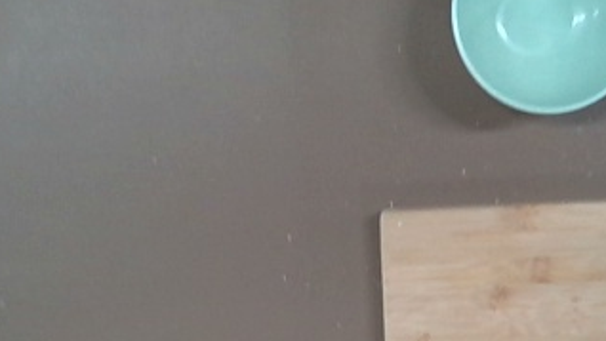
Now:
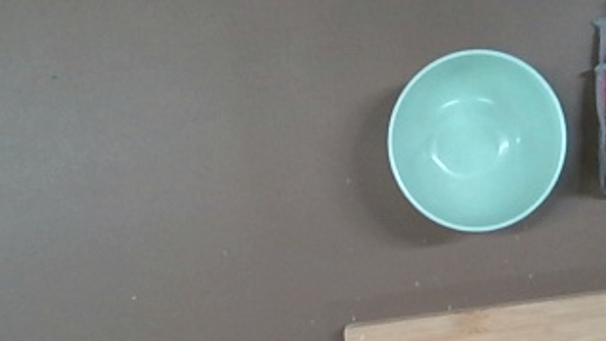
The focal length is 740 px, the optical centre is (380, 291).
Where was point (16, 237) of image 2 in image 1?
[29, 80]
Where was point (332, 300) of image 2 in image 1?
[370, 180]
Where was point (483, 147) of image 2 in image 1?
[554, 20]
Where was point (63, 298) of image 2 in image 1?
[78, 153]
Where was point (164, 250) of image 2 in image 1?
[191, 109]
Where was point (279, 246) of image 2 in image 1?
[317, 116]
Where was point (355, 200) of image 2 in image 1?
[405, 71]
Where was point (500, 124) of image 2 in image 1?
out of view
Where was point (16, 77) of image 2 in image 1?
out of view
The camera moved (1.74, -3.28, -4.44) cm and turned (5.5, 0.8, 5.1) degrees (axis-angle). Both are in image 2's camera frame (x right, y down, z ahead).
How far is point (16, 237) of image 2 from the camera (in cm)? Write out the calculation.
In image 1: (29, 80)
Lens distortion: small
With the camera's turn undone = (29, 80) rotated by (-5.5, -0.8, -5.1) degrees = (10, 185)
Shift in y = 185 − 237 = -52 px
Pixels from centre = 185 − 291 = -106 px
Depth = (focal length × move down − pixels from centre × move ahead) ÷ shift = (740 × (-3.28) − (-106) × (-4.44)) ÷ (-52) = (-2427.2 − 470.64) ÷ (-52) = -2897.84 ÷ (-52) = 55.7 cm
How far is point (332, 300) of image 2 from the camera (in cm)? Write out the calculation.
In image 1: (370, 180)
Lens distortion: small
With the camera's turn undone = (370, 180) rotated by (-5.5, -0.8, -5.1) degrees = (353, 253)
Shift in y = 253 − 300 = -47 px
Pixels from centre = 253 − 291 = -38 px
Depth = (focal length × move down − pixels from centre × move ahead) ÷ shift = (740 × (-3.28) − (-38) × (-4.44)) ÷ (-47) = (-2427.2 − 168.72) ÷ (-47) = -2595.92 ÷ (-47) = 55.2 cm
